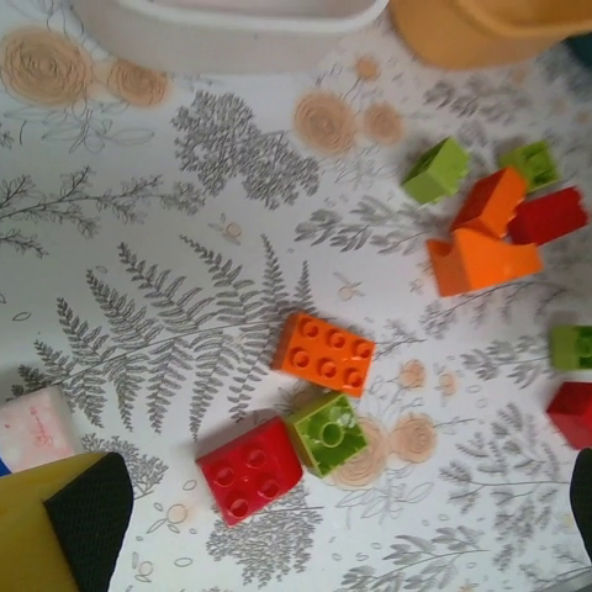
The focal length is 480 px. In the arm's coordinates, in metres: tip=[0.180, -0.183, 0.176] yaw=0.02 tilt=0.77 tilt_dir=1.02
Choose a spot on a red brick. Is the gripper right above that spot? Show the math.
Red brick: pixel (248, 469)
Spot straight below the gripper: (195, 420)
Offset right in the image: about 0.022 m
Offset up in the image: about -0.022 m
Image right, in the arm's axes = (cos(yaw), sin(yaw)) = (cos(0.02), sin(0.02)) = (1.000, 0.020)
Image up, in the arm's axes = (-sin(yaw), cos(yaw)) = (-0.020, 1.000)
Move = offset right * image right + offset up * image up = 0.022 * (1.000, 0.020) + (-0.022) * (-0.020, 1.000) = (0.022, -0.022) m
Goal = tip + move = (0.180, -0.183) + (0.022, -0.022) = (0.202, -0.205) m
Length of the move = sqrt(0.022^2 + (-0.022)^2) = 0.031 m
Lined up (within 0.02 m)? 0.031 >= 0.02, so no
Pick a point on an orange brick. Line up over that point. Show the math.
Orange brick: pixel (326, 353)
Spot straight below the gripper: (195, 420)
Offset right in the image: about 0.061 m
Offset up in the image: about 0.033 m
Image right, in the arm's axes = (cos(yaw), sin(yaw)) = (cos(0.02), sin(0.02)) = (1.000, 0.020)
Image up, in the arm's axes = (-sin(yaw), cos(yaw)) = (-0.020, 1.000)
Move = offset right * image right + offset up * image up = 0.061 * (1.000, 0.020) + 0.033 * (-0.020, 1.000) = (0.060, 0.034) m
Goal = tip + move = (0.180, -0.183) + (0.060, 0.034) = (0.240, -0.149) m
Length of the move = sqrt(0.060^2 + 0.034^2) = 0.069 m
Lined up already (within 0.02 m)? 0.069 >= 0.02, so no
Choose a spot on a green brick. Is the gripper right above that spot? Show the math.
Green brick: pixel (327, 432)
Spot straight below the gripper: (195, 420)
Offset right in the image: about 0.065 m
Offset up in the image: about -0.008 m
Image right, in the arm's axes = (cos(yaw), sin(yaw)) = (cos(0.02), sin(0.02)) = (1.000, 0.020)
Image up, in the arm's axes = (-sin(yaw), cos(yaw)) = (-0.020, 1.000)
Move = offset right * image right + offset up * image up = 0.065 * (1.000, 0.020) + (-0.008) * (-0.020, 1.000) = (0.065, -0.007) m
Goal = tip + move = (0.180, -0.183) + (0.065, -0.007) = (0.245, -0.190) m
Length of the move = sqrt(0.065^2 + (-0.007)^2) = 0.065 m
Lined up (within 0.02 m)? 0.065 >= 0.02, so no
